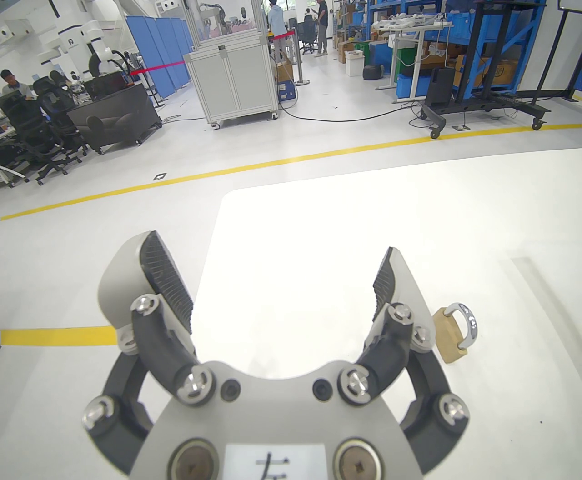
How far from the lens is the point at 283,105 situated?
317.2 centimetres

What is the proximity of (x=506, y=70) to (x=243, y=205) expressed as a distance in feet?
10.475

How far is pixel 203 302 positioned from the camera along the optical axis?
0.995ft

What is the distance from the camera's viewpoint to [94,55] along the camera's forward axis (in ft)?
7.867

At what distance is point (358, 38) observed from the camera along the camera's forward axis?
4.935 meters

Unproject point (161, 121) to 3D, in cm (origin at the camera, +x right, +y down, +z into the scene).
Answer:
(-203.4, -199.0, 351.9)

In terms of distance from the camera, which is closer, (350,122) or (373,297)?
(373,297)

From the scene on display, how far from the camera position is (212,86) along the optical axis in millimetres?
2507

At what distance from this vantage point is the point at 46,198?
7.943ft

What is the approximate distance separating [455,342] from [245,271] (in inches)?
10.28

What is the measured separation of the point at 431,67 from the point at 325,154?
5.705 ft

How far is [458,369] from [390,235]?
18.4 cm

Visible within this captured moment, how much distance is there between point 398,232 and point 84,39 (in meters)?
4.237

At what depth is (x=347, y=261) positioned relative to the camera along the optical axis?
30.9 cm

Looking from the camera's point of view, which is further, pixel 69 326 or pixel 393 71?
pixel 393 71

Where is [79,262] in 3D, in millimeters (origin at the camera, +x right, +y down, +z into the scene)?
(-1455, 155, 1480)

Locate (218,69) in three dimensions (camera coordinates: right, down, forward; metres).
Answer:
(-0.738, -1.955, 2.395)

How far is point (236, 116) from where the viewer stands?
274.6 centimetres

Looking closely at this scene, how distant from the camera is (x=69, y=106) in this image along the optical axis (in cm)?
280.5

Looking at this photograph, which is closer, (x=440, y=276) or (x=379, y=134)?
(x=440, y=276)

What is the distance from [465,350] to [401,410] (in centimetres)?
8.2

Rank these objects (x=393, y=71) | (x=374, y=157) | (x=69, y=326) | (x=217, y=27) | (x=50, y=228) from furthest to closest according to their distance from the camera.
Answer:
1. (x=393, y=71)
2. (x=217, y=27)
3. (x=50, y=228)
4. (x=374, y=157)
5. (x=69, y=326)

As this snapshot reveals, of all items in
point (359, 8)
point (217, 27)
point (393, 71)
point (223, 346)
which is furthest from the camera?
point (359, 8)
